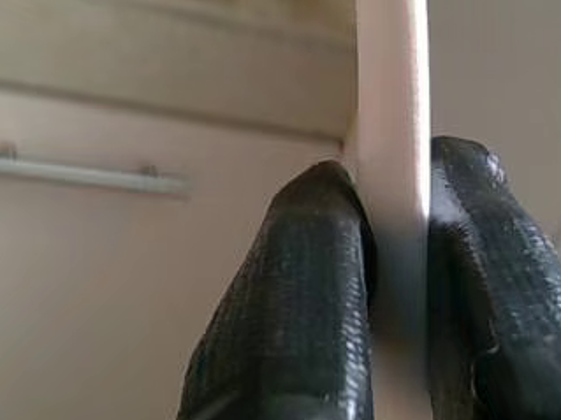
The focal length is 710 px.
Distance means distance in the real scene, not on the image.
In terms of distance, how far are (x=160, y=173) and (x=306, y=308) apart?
1.653 ft

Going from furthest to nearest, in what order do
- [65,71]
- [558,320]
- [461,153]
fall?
[65,71], [461,153], [558,320]

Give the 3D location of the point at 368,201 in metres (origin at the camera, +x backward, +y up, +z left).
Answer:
(-0.078, 0.001, -0.010)

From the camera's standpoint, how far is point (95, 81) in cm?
50.9

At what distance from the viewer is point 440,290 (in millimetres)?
71

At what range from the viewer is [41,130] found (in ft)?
1.70

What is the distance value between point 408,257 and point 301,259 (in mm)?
14

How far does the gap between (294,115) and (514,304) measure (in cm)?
51.0

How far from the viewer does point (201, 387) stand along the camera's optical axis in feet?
0.21

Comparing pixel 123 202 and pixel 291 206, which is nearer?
pixel 291 206

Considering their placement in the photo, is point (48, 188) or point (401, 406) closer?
point (401, 406)

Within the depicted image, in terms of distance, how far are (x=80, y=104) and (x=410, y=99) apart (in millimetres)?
474

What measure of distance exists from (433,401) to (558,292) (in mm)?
20

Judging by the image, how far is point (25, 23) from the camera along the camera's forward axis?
47.7 cm

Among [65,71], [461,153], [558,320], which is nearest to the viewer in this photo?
[558,320]

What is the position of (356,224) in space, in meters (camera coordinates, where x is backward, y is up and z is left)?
(-0.075, -0.001, -0.008)

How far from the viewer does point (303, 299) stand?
0.07 m

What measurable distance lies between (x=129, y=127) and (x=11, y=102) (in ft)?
0.27

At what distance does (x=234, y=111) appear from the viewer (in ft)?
1.80

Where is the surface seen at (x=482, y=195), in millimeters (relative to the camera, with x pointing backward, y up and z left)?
(-74, 2, -21)

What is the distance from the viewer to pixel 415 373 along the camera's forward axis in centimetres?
7.8

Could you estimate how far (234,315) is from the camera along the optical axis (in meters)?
0.07
